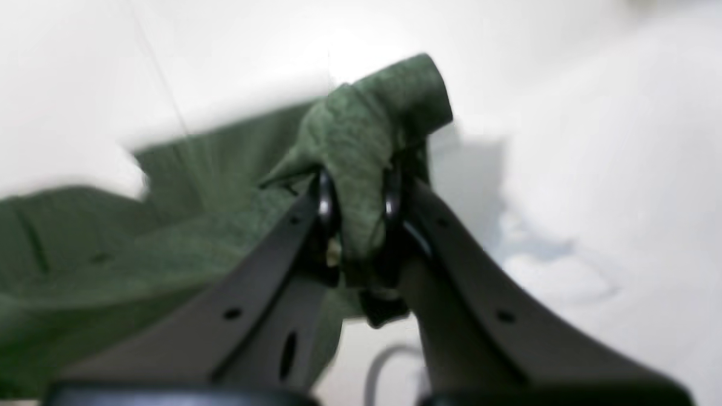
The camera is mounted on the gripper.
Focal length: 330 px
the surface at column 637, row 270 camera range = 9.9 inches
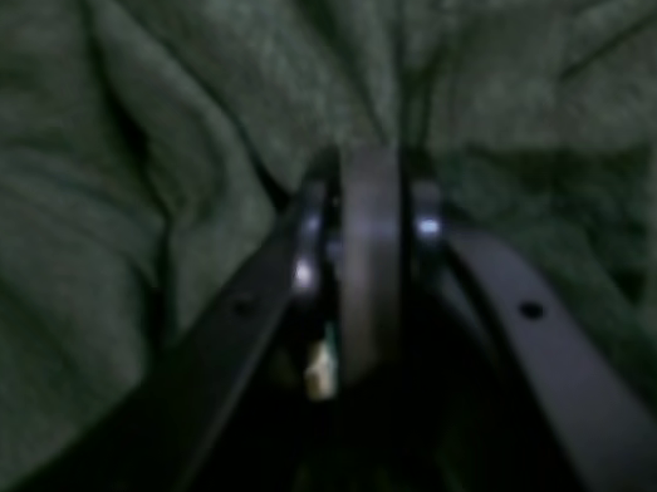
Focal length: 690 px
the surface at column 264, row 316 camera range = 3.3 inches
